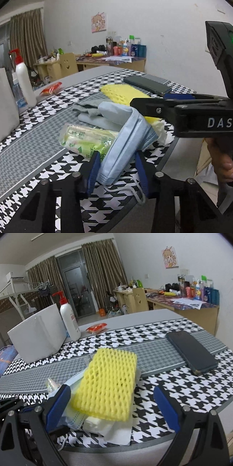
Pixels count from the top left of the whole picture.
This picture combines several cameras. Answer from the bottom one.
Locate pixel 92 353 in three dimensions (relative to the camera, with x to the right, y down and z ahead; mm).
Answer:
(-67, 12, 304)

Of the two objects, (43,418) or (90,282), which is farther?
(90,282)

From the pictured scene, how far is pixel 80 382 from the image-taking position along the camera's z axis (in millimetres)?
136

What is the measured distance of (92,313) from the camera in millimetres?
3848

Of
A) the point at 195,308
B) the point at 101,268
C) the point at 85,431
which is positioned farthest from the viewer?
the point at 101,268

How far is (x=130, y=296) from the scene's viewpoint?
1.63 metres

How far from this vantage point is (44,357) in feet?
1.11

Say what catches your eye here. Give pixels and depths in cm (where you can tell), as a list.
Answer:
- dark phone (190, 351): 21.0 cm
- white box (38, 335): 28.9 cm
- white tissue (108, 428): 10.5 cm
- yellow foam net (111, 381)
- white pump bottle (69, 319): 35.5 cm
- mask (74, 416): 10.0 cm

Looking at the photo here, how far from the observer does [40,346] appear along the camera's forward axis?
12.29 inches

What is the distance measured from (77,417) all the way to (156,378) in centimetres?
14.9

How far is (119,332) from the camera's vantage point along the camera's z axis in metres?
0.39

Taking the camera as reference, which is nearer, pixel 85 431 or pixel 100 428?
pixel 100 428

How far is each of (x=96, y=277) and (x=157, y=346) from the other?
374.6cm

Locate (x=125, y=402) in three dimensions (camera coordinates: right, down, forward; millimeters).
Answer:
(11, 58, 109)

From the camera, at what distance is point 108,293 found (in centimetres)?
291.8

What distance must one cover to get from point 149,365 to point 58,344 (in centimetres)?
32.3

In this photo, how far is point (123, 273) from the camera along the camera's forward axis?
3067 millimetres

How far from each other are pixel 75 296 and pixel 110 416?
4.15 metres
